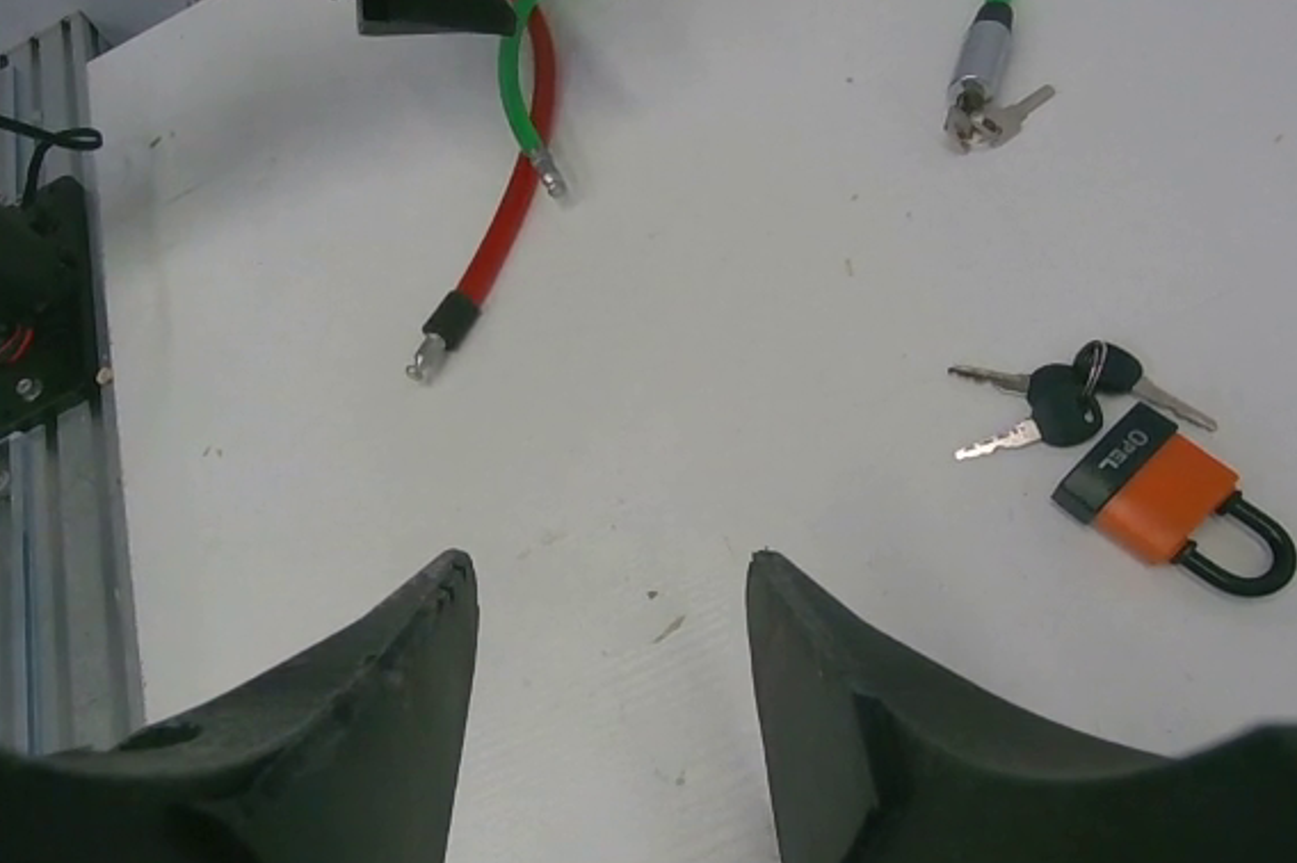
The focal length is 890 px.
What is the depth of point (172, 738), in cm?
7.1
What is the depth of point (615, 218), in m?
0.45
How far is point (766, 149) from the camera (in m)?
0.45
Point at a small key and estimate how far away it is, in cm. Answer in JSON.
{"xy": [1001, 122], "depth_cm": 41.1}
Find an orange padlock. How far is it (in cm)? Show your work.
Location: (1145, 487)
Edges: (1148, 563), (1227, 468)
Span in the image = sqrt((1227 - 1148)**2 + (563 - 468)**2) = 124 px
Real span ~ 4.2 cm
Distance = focal length * real span / span in the image = 890 * 4.2 / 124 = 30.1 cm
